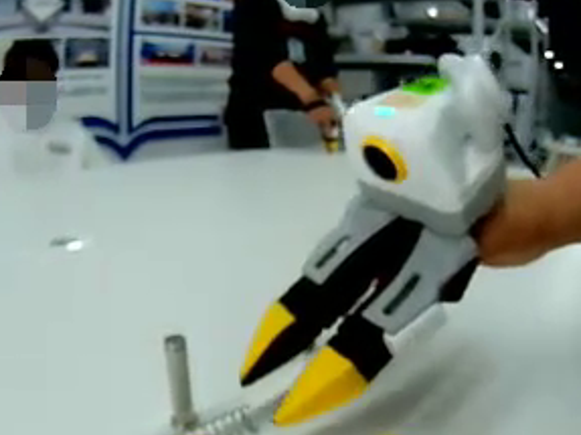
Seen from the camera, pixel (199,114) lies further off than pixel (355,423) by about 236cm.
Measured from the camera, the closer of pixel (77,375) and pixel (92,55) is pixel (77,375).
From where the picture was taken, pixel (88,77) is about 203cm away.
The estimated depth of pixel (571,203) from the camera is 23cm.
